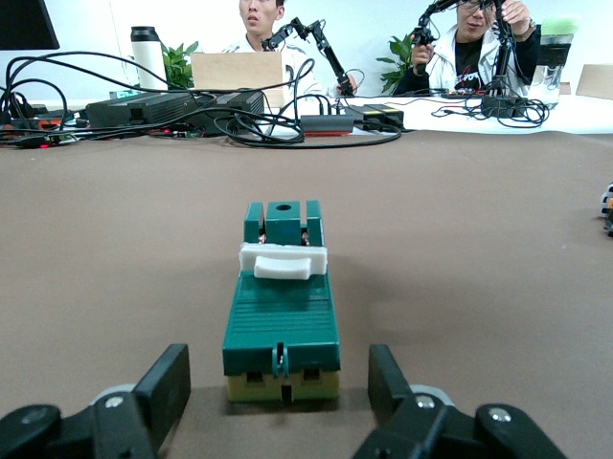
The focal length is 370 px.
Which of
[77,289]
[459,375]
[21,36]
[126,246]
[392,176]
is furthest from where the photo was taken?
[21,36]

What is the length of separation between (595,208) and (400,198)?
16.6 cm

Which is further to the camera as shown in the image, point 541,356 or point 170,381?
point 541,356

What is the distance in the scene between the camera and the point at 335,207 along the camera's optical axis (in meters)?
0.335

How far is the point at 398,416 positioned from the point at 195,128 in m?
0.631

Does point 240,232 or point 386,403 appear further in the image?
point 240,232

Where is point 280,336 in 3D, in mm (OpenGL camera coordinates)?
(-11, -39, -140)

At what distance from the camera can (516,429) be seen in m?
0.096

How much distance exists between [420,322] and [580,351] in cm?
7.1

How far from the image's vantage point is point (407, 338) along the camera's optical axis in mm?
179

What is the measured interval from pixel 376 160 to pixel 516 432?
41.5 centimetres

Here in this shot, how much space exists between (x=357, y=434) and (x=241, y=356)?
0.051 m

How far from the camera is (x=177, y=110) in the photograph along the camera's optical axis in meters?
0.726

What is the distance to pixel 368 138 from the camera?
1.969 ft

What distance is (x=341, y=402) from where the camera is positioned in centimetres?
14.6

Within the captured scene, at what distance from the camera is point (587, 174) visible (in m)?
0.411

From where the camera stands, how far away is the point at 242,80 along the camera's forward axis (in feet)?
3.540

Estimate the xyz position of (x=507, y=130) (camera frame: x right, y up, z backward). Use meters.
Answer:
(0.366, 0.191, -0.682)

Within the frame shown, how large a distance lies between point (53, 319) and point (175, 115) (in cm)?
60.7

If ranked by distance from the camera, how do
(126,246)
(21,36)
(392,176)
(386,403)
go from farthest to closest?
(21,36) > (392,176) > (126,246) > (386,403)

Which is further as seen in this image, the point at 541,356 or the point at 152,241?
the point at 152,241

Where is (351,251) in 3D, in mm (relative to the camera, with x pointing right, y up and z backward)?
(29, -13, -259)

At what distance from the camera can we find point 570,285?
0.217 m
